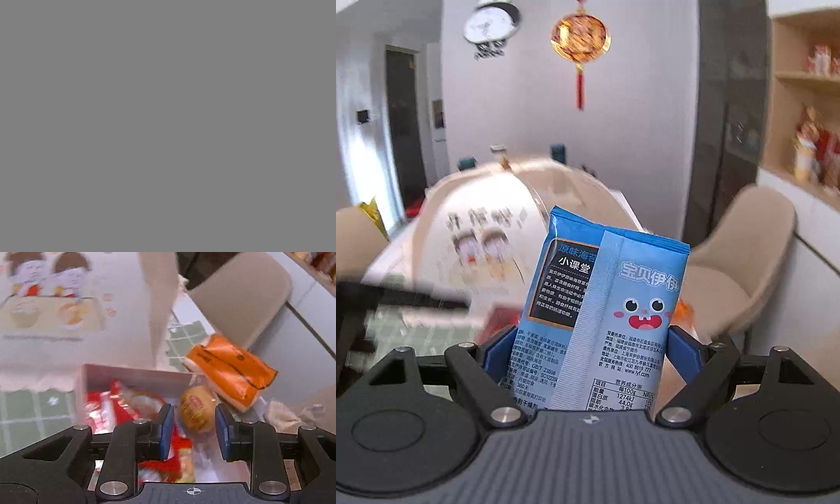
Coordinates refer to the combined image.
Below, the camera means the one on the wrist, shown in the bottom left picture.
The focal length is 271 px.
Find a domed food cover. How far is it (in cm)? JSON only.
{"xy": [38, 276], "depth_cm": 31.6}
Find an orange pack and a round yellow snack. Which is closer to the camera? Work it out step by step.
Orange pack: pixel (229, 371), depth ≈ 49.1 cm
Round yellow snack: pixel (195, 408), depth ≈ 37.1 cm
Comparison: 37.1 < 49.1
Closer: round yellow snack
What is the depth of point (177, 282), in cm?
73.0
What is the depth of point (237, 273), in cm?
132.2
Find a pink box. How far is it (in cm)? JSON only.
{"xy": [134, 375], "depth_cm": 36.9}
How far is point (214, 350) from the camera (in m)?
0.487
